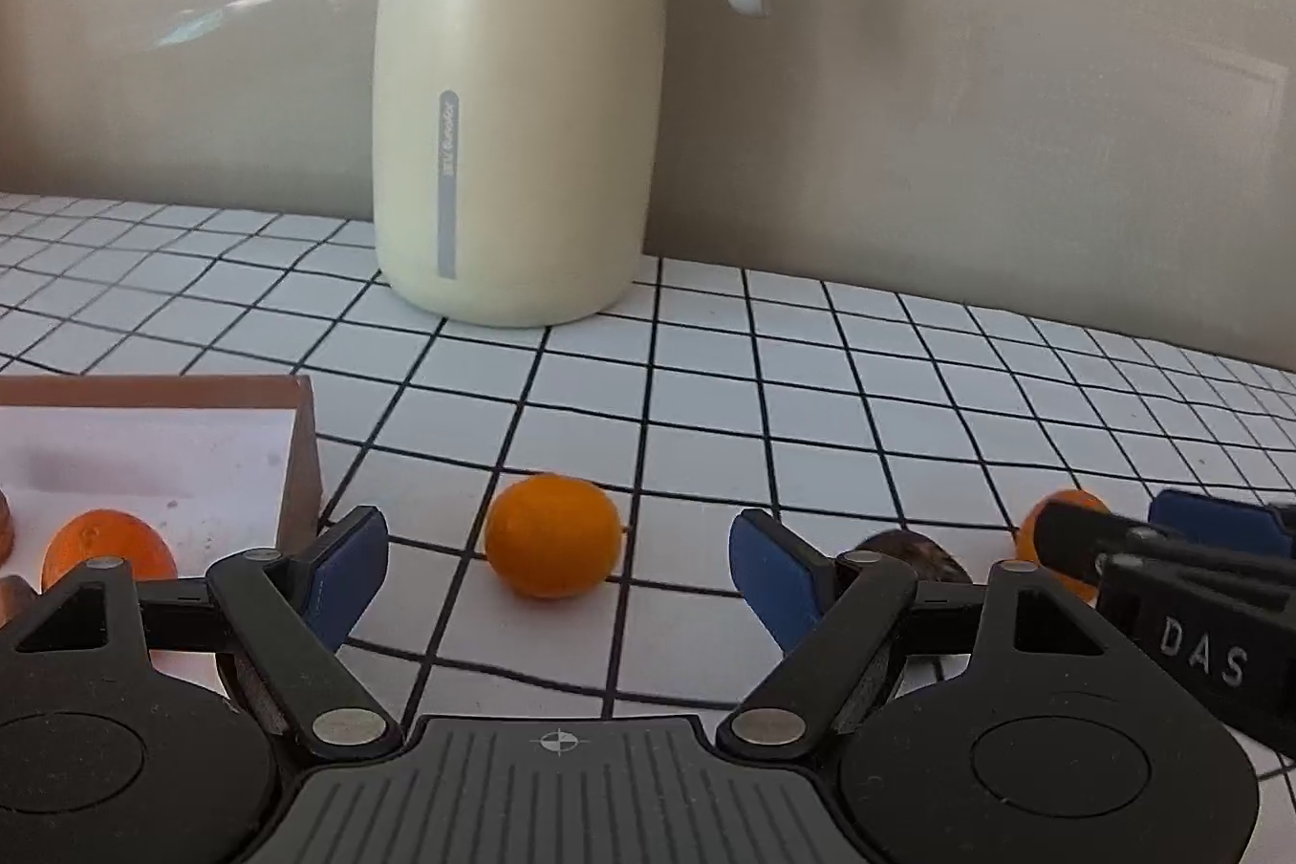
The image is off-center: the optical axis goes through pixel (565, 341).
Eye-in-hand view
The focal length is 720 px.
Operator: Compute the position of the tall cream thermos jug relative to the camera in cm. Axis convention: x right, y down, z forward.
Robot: [-1.6, -12.3, 25.7]
